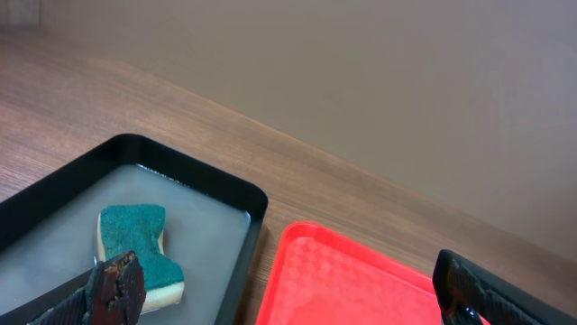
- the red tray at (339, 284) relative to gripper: Right by 57 millimeters, down by 196 millimeters and forward by 165 millimeters
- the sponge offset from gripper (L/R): Left by 135 millimeters
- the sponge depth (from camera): 248 millimeters
